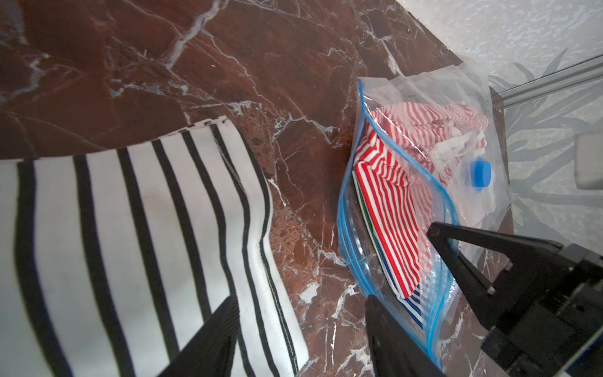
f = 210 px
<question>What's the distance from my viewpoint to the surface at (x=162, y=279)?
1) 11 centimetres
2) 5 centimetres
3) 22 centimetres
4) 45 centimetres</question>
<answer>1) 11 centimetres</answer>
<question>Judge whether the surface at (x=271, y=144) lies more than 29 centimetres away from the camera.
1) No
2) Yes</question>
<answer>1) No</answer>
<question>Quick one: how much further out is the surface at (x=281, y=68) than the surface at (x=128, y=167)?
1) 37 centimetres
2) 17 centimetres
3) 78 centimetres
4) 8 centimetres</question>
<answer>4) 8 centimetres</answer>
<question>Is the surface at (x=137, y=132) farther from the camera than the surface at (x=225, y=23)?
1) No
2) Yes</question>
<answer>1) No</answer>
